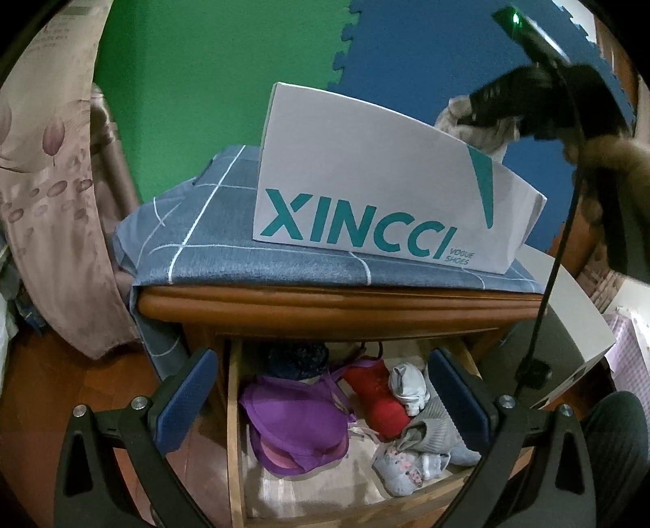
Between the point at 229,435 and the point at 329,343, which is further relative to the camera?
the point at 329,343

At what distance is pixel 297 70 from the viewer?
0.388 meters

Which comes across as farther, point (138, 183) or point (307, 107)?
point (138, 183)

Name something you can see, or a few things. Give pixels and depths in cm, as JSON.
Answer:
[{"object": "open drawer", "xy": [234, 427], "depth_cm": 20.6}, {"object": "white shoebox", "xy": [366, 195], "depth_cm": 16.9}, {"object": "white shoe box", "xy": [366, 163], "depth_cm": 15.3}]

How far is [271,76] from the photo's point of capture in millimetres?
392

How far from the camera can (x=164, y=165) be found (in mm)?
466

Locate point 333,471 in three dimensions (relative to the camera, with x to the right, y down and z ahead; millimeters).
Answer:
(13, 245, 243)

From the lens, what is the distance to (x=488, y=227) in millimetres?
197

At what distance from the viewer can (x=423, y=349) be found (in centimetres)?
42.9

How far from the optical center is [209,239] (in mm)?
165

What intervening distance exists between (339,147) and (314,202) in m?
0.043

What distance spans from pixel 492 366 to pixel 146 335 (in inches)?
23.65

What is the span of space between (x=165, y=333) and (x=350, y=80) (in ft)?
1.805

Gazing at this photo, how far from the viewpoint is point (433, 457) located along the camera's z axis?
23.8cm

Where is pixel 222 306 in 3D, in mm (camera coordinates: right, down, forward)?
(-63, 19, 145)

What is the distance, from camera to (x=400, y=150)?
0.147 metres

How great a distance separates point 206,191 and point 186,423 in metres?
0.229
